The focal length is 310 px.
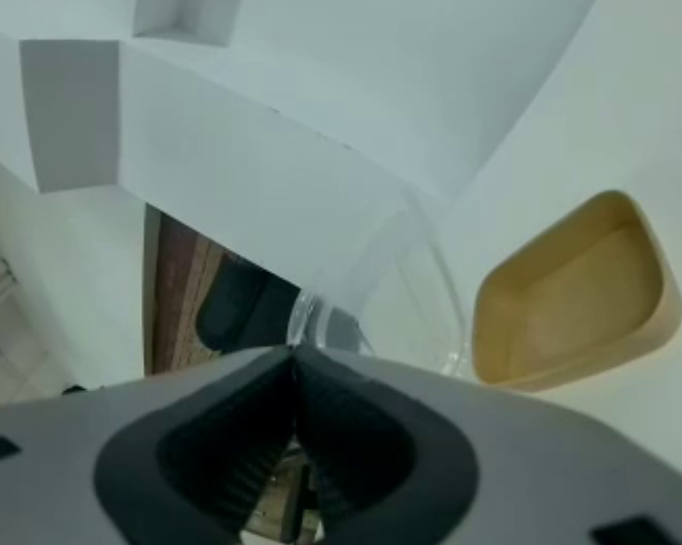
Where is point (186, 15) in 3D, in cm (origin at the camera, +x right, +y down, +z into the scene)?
(-34.7, -57.8, 50.8)

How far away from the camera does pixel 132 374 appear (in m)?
2.032

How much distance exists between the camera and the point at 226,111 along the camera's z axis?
0.492 metres

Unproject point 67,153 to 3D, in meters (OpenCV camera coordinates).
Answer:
(-0.633, -0.246, 0.529)

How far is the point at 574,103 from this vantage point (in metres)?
0.305

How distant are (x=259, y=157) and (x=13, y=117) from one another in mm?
582

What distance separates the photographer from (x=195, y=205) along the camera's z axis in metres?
0.673

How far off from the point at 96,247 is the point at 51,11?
0.890 m

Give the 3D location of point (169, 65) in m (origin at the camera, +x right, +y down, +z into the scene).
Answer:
(-0.313, -0.371, 0.440)

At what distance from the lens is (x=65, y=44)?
0.349 m

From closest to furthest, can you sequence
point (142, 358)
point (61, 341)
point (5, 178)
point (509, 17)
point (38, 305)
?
point (509, 17) → point (5, 178) → point (142, 358) → point (38, 305) → point (61, 341)

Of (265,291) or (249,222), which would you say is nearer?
(249,222)

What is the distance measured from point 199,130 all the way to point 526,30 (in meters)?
0.677

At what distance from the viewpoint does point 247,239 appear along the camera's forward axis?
2.331ft

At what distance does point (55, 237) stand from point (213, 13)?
50.61 inches

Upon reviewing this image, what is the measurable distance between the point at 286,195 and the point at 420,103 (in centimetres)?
34.3

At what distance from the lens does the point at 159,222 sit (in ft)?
3.143

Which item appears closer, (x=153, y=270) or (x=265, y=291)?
(x=265, y=291)

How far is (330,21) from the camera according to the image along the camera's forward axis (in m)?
0.499

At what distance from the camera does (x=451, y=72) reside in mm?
537

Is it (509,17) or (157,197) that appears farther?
(157,197)

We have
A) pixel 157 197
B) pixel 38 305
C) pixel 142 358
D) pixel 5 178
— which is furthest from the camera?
pixel 38 305

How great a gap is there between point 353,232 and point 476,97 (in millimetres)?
380
